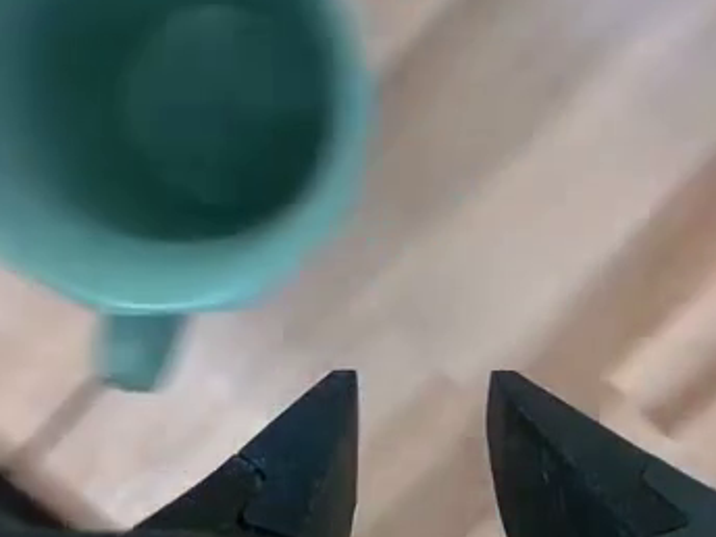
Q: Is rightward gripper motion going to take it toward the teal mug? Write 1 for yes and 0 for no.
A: 0
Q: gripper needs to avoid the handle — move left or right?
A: Right.
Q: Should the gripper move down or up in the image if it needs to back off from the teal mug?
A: Down.
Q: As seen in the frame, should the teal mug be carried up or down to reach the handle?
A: Down.
